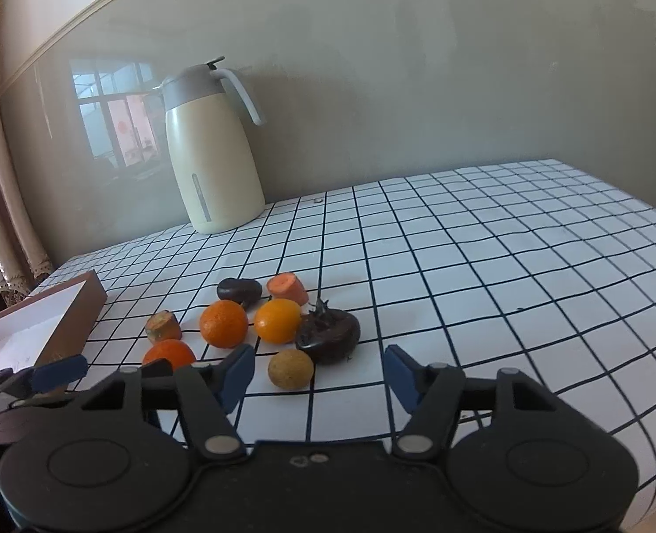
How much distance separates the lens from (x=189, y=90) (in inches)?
15.75

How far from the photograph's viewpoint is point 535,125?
0.500 metres

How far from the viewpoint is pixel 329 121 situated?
1.723 feet

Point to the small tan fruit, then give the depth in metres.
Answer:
[291,369], 0.188 metres

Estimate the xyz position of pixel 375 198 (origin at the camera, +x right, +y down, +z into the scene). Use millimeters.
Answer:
(71, -101, 480)

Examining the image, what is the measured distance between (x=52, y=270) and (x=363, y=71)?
0.871 m

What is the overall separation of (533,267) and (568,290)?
44 millimetres

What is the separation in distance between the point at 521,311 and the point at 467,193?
0.874 feet

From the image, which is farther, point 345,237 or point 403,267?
point 345,237

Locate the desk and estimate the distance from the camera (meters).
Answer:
(525, 274), 0.244 meters

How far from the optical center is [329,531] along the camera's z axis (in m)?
0.036

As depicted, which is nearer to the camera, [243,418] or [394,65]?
[243,418]

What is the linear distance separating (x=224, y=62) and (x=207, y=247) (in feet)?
1.091

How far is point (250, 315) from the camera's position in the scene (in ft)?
0.923

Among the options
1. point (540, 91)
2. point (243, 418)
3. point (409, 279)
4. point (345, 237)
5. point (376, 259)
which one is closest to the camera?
point (243, 418)

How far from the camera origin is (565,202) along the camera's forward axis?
34.6 cm

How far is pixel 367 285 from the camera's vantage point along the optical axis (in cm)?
28.7

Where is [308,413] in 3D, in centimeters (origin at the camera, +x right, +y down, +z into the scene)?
(-1.1, 8.6, 17.8)

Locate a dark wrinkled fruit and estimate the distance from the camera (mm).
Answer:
(328, 334), 206 mm

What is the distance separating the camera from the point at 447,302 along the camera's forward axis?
24.0 cm
